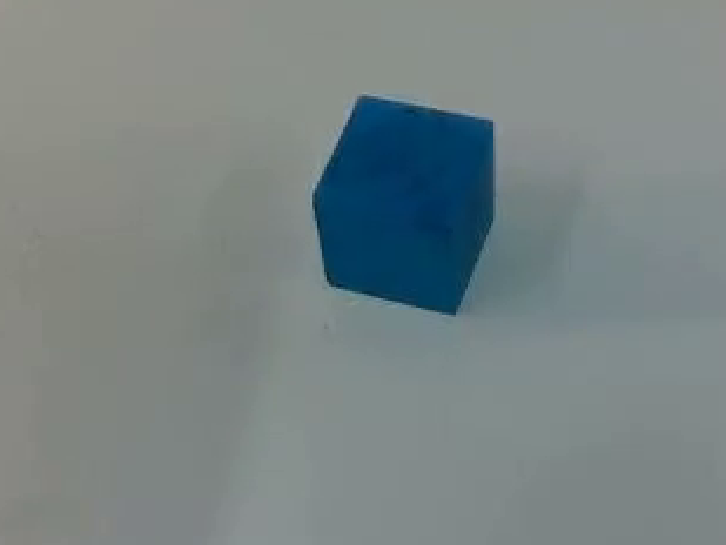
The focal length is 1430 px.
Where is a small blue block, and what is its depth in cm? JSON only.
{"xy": [407, 179], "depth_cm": 45.8}
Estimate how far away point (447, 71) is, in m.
0.553
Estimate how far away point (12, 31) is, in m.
0.591
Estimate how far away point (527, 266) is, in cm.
49.9
